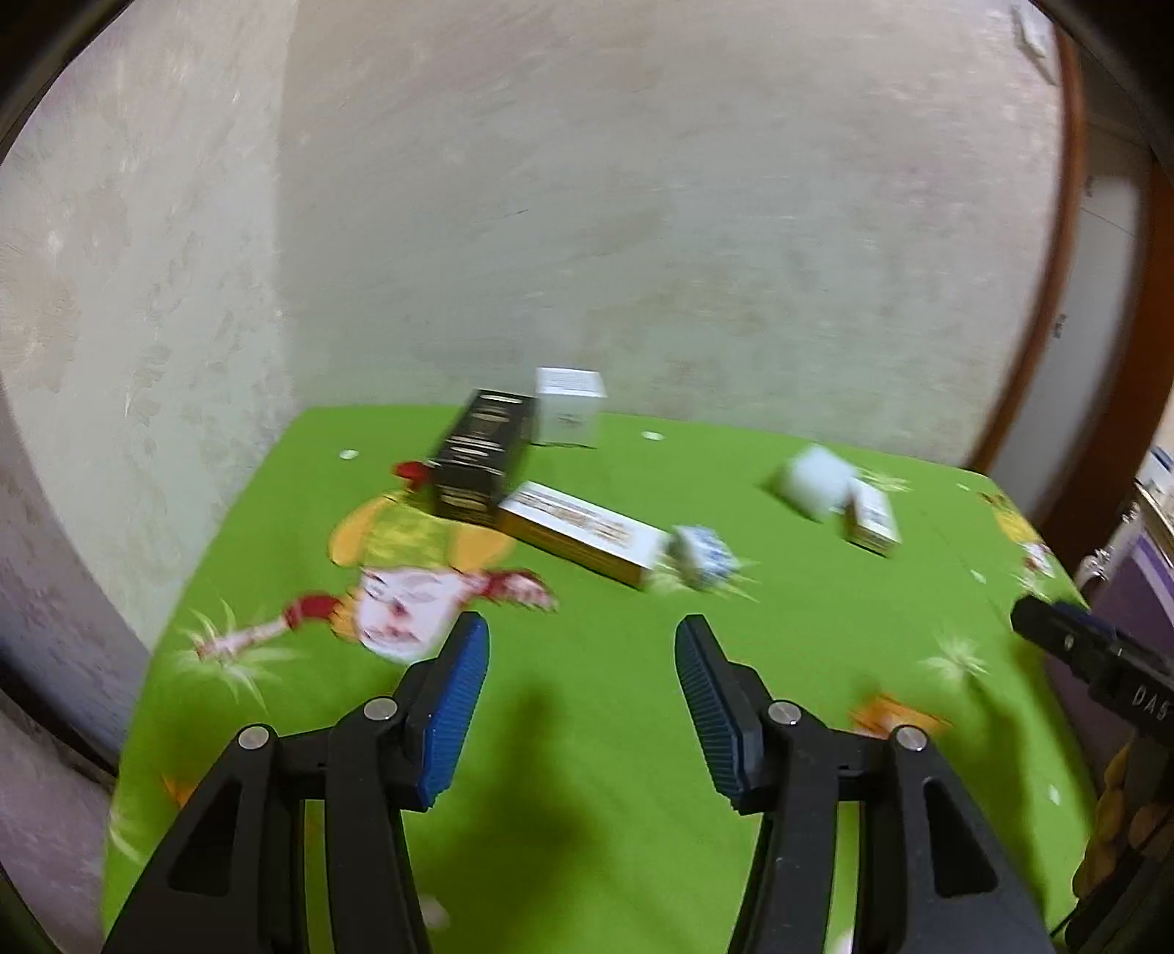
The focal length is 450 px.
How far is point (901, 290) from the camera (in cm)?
29.8
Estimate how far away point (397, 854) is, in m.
0.042
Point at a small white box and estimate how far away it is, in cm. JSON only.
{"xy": [569, 395], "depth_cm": 28.4}
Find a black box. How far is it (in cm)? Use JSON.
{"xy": [475, 461], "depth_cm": 21.7}
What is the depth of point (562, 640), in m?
0.190
